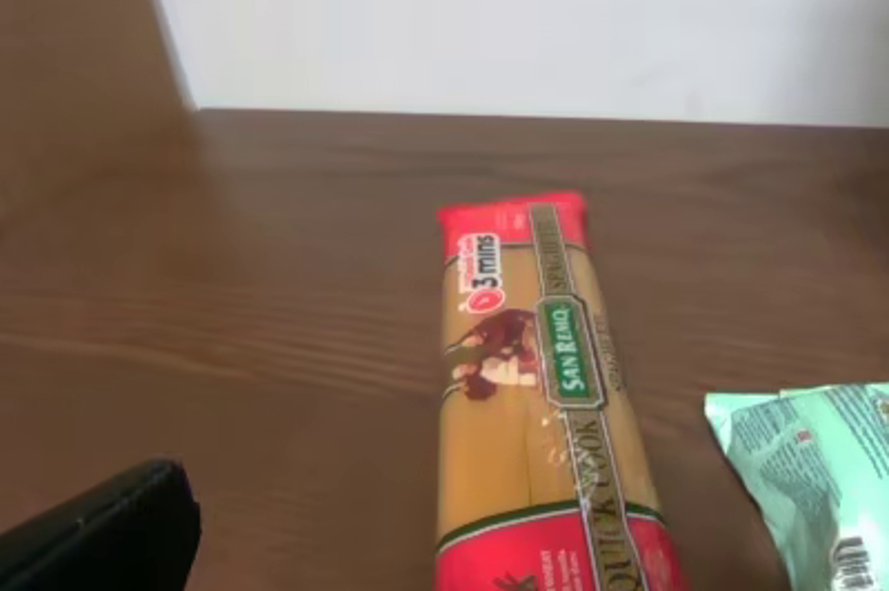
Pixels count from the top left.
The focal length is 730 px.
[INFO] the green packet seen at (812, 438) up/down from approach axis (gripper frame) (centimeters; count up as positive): -10.5
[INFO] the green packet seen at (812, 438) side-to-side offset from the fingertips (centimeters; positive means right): 9.8
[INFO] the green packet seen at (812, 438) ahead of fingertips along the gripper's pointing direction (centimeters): 13.3
